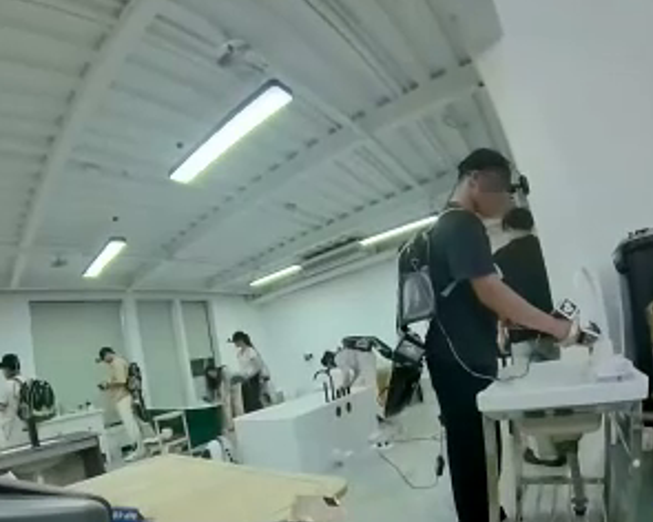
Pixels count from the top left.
> Which one is closer to the lens, pixel [403, 332] or pixel [40, 315], in this image? Answer in a sentence.
Pixel [403, 332] sits closer.
> Which one is closer to the lens, pixel [311, 127] or pixel [94, 441], in this image? Answer in a sentence.
Pixel [94, 441] sits closer.
> Which one is closer to the lens, pixel [142, 507] or pixel [21, 350], in this image? Answer in a sentence.
Pixel [142, 507] sits closer.
